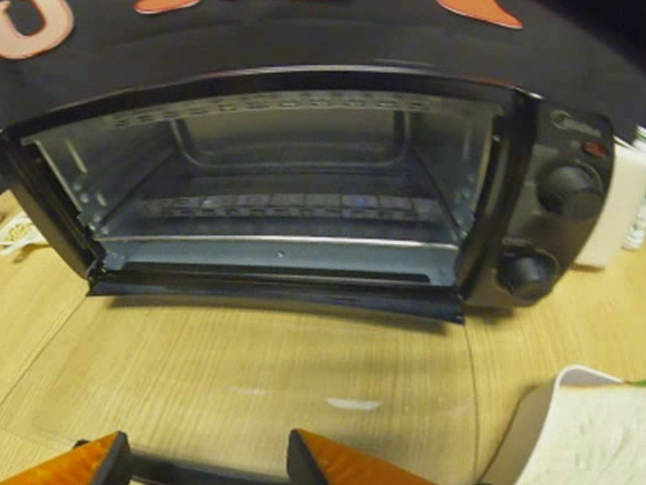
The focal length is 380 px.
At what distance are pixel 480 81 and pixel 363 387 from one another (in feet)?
0.70

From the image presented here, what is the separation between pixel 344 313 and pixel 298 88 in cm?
18.3

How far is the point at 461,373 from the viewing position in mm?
232

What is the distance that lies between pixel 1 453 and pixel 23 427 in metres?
0.03

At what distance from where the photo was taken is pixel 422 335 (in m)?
0.26

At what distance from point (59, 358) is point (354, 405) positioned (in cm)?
24.6

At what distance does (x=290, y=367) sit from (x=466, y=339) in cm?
13.1

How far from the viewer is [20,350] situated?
25.8 centimetres

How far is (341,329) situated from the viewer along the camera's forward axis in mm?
267

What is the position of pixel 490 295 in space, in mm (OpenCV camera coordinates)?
(113, 33, 232)

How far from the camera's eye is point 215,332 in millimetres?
269

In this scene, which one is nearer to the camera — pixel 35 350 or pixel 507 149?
pixel 507 149

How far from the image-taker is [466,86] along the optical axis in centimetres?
16.0

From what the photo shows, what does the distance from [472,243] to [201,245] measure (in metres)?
0.21

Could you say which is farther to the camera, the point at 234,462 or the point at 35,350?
the point at 35,350

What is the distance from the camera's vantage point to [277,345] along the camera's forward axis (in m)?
0.26

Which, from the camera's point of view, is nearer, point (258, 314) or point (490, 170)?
point (490, 170)

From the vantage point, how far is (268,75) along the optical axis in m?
0.17

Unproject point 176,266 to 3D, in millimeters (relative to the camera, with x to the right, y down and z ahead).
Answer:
(-119, 21, 293)

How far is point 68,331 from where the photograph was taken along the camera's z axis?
277 millimetres

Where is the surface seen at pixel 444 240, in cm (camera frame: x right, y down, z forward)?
(8.3, -0.5, 24.9)
